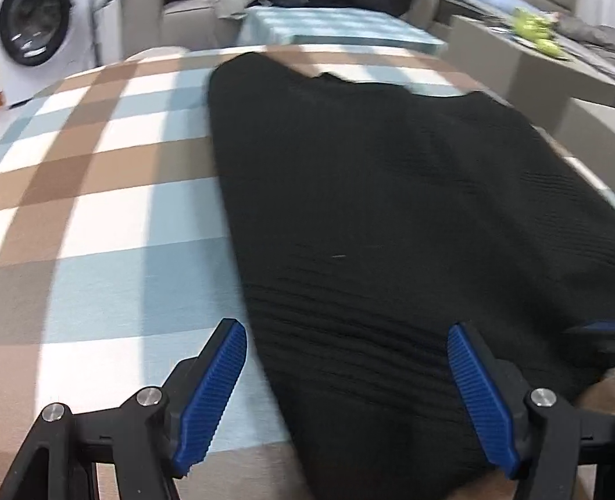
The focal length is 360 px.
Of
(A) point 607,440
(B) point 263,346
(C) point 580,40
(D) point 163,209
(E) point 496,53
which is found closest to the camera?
(A) point 607,440

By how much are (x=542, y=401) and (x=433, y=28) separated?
3217mm

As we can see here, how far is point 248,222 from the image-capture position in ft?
0.759

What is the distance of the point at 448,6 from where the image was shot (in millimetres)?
2267

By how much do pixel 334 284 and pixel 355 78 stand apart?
0.423m

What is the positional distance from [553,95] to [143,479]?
3.995 ft

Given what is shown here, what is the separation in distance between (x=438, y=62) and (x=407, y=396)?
0.721 metres

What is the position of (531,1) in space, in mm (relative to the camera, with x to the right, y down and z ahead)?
(2237, -2554, 2450)

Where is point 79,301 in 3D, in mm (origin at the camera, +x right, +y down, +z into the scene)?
(-152, 35, 201)

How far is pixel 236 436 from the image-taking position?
0.521ft

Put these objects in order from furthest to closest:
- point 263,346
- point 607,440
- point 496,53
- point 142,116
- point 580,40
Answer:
point 580,40, point 496,53, point 142,116, point 263,346, point 607,440

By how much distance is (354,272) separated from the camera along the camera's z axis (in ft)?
0.655

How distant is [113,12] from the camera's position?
1.358 meters

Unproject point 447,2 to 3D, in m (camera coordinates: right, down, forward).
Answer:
(1.110, -2.046, 2.254)

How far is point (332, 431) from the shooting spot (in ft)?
0.473

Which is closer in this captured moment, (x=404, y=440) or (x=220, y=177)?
(x=404, y=440)

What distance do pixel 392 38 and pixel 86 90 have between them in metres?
1.164

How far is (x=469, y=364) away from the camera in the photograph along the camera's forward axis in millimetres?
93

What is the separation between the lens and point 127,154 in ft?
1.036

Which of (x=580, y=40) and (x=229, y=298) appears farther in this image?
(x=580, y=40)

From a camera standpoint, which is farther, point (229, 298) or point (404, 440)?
point (229, 298)

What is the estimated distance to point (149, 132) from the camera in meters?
0.345

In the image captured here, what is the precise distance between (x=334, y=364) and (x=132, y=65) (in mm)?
587
